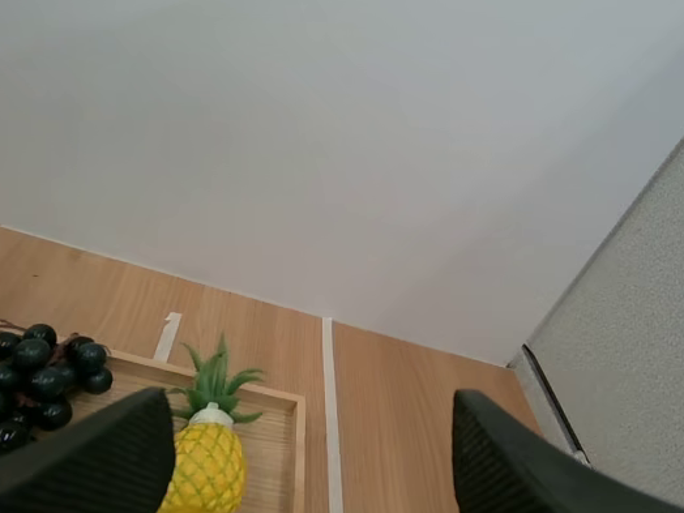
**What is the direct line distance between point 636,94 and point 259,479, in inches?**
19.6 inches

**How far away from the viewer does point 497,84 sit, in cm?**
47.3 centimetres

